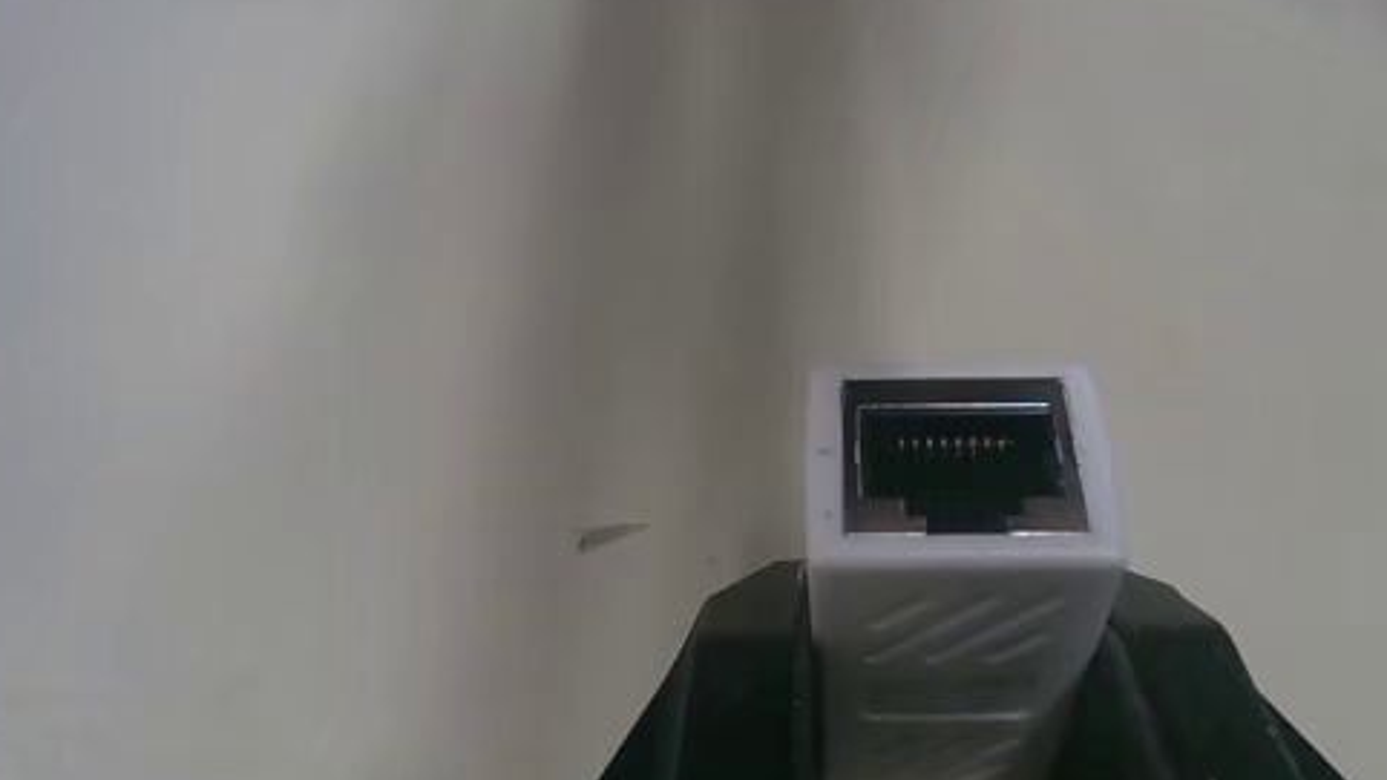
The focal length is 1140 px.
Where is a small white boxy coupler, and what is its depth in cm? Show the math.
Pixel: (956, 496)
Endpoints: (810, 582), (1117, 582)
Size in pixels = 1117 - 810 = 307 px
Real size: about 2.0 cm
Distance = focal length * real size / size in pixels = 1140 * 2.0 / 307 = 7.4 cm
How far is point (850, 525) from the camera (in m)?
0.07
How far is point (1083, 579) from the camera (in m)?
0.07
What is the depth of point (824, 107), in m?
0.17
